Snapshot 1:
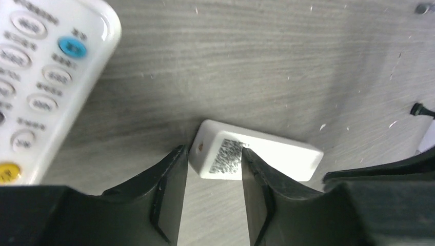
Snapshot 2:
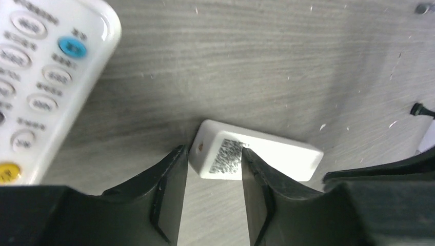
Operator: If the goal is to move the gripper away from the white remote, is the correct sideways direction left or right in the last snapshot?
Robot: right
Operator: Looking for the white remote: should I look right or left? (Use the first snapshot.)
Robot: left
